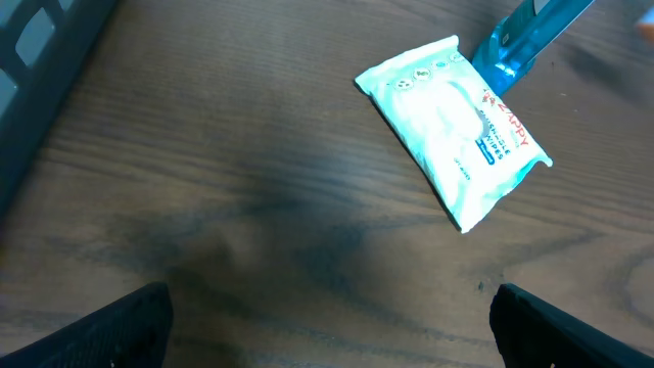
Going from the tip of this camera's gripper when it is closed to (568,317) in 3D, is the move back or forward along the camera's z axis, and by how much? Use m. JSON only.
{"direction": "back", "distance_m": 0.024}

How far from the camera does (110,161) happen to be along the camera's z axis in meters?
0.185

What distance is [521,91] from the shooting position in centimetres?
28.4

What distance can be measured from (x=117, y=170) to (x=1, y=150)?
47 mm

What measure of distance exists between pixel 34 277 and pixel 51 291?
1.1 centimetres

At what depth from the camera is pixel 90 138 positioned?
7.38 inches

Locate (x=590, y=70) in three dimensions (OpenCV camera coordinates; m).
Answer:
(0.253, -0.112, 0.319)

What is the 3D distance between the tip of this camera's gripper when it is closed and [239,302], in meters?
0.094

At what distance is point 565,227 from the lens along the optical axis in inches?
9.37

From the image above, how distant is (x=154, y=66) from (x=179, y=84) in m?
0.020

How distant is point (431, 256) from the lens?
206 millimetres

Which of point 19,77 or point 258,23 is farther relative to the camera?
point 258,23

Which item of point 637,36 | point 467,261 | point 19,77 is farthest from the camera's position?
point 637,36

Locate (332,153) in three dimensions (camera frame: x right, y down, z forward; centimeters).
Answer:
(0.2, -2.0, 21.9)

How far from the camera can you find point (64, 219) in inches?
6.64

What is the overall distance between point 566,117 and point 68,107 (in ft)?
1.211

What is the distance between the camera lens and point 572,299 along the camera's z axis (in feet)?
0.710

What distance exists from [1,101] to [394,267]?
20.7 cm

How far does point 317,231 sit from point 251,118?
0.280ft

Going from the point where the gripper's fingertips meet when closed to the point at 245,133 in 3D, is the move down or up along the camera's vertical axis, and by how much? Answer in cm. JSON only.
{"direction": "up", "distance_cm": 6.6}

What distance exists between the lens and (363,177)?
0.217 m

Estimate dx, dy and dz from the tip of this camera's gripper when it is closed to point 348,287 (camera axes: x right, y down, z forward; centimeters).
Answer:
(1.2, 2.4, 9.2)

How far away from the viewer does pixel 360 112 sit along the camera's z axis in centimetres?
23.6

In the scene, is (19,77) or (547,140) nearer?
(19,77)

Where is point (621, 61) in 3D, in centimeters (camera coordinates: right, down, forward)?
(29.8, -12.6, 33.5)

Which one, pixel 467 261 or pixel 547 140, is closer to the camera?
pixel 467 261

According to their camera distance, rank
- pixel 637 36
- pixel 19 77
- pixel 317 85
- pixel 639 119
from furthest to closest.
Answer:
1. pixel 637 36
2. pixel 639 119
3. pixel 317 85
4. pixel 19 77
